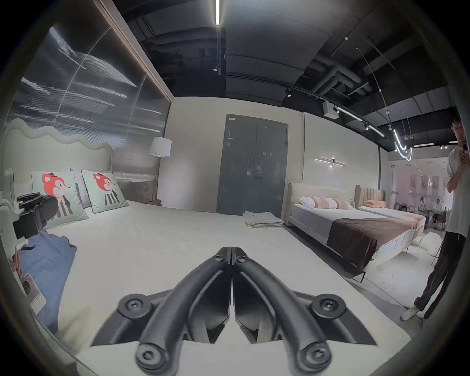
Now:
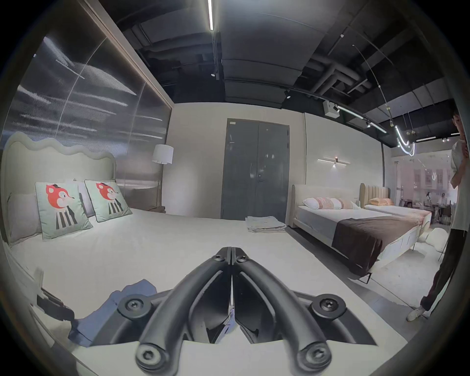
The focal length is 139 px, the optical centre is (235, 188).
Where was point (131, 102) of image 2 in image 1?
[131, 94]
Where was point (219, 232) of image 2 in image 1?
[217, 226]
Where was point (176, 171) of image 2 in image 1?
[173, 165]
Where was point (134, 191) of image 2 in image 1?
[130, 183]
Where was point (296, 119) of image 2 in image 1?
[295, 118]
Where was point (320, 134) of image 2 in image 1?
[318, 134]
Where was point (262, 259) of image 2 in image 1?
[261, 254]
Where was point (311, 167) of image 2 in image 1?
[307, 166]
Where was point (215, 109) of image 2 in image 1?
[214, 104]
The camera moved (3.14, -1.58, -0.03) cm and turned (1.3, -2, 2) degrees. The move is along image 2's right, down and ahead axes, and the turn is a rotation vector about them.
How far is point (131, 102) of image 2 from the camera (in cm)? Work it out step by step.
Match in image 1: (131, 94)
Lens distortion: too large to triangulate
Depth ≈ 145.9 cm
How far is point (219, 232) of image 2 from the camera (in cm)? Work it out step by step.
Match in image 1: (217, 226)
Lens distortion: small
Corrected for the turn = (217, 226) rotated by (-1.3, 2, -2) degrees = (223, 230)
Disparity in x = 223 - 219 = 4 px, too small to triangulate
Depth ≈ 96.0 cm
